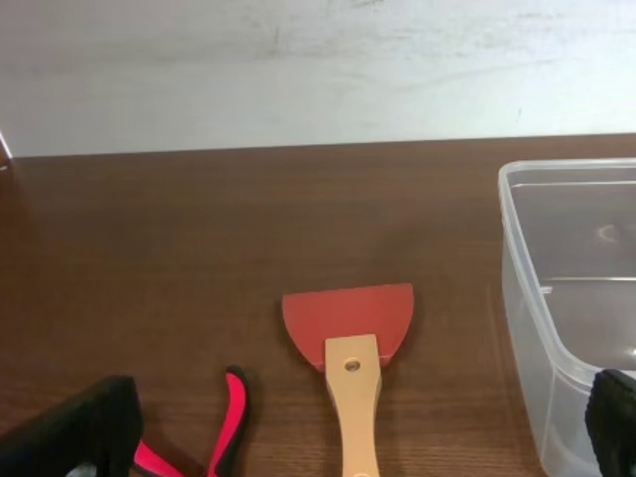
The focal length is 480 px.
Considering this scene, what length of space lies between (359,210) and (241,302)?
0.529 ft

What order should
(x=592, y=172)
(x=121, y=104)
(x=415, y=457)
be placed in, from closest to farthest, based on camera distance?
1. (x=415, y=457)
2. (x=592, y=172)
3. (x=121, y=104)

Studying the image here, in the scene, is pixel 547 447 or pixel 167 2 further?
pixel 167 2

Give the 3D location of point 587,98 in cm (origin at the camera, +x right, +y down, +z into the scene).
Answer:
(32.7, -17.0, 54.0)

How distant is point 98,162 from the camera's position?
26.59 inches

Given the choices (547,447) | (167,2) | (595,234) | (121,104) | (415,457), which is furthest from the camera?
(121,104)

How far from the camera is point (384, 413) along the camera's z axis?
284 millimetres

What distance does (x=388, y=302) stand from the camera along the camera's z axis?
0.344 m

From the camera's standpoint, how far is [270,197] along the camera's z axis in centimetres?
53.0

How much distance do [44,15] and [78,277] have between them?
359 mm

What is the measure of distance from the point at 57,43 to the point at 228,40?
0.219m

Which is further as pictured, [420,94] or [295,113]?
[295,113]

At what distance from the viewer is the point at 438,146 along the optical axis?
58.7cm

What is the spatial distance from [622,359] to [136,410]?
0.299m

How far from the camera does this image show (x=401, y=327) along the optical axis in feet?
1.050

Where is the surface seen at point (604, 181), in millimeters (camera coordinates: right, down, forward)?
(193, -38, 299)

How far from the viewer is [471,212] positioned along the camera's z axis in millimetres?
452

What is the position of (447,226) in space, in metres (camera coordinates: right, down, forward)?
(0.122, -0.011, 0.436)

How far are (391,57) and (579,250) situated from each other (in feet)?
1.093

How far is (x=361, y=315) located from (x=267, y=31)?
1.269ft

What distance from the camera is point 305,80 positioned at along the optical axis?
0.588m

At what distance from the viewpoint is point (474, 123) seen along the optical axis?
58.2 centimetres

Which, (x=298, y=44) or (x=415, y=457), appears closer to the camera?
(x=415, y=457)
